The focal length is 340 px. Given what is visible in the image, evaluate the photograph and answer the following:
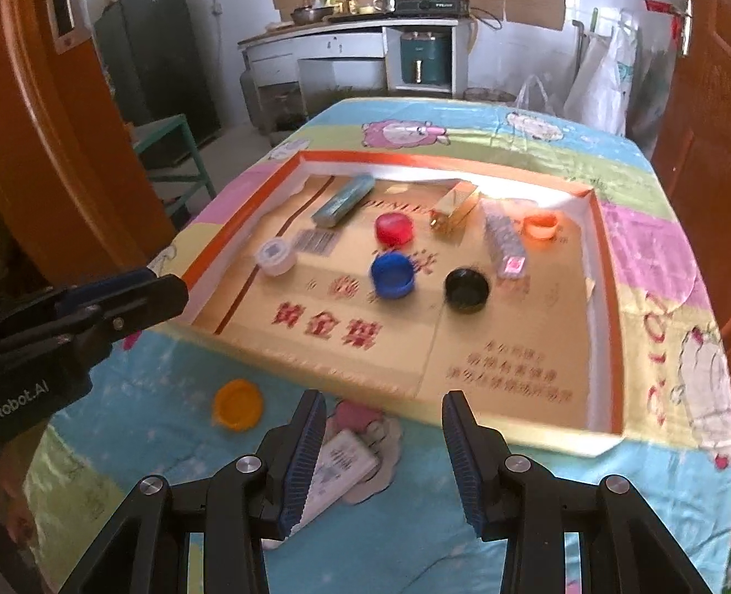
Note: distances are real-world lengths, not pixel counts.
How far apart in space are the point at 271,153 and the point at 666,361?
1.625 feet

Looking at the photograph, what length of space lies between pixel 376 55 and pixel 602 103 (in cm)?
103.7

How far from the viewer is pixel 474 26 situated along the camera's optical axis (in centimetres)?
130.8

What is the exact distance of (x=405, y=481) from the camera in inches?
6.06

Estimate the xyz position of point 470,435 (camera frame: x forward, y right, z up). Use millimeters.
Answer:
(88, 30, -39)

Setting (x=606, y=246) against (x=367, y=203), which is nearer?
(x=606, y=246)

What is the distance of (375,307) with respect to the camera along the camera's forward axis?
0.226 m

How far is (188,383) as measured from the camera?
0.209 metres

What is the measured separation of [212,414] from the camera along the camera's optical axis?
0.192 metres

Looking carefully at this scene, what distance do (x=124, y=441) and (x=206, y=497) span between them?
186mm

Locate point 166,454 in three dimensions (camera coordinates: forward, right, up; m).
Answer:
(0.177, -0.132, -0.100)

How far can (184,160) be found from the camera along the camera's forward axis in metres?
2.203

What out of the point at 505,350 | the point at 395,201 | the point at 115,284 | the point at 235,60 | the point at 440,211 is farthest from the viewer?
the point at 235,60

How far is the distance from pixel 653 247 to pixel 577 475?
0.239m

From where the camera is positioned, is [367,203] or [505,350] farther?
[367,203]

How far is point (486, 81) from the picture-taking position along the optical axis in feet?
5.169

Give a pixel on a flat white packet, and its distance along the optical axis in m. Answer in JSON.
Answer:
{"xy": [338, 465], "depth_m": 0.156}

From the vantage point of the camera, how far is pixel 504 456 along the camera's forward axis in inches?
3.05
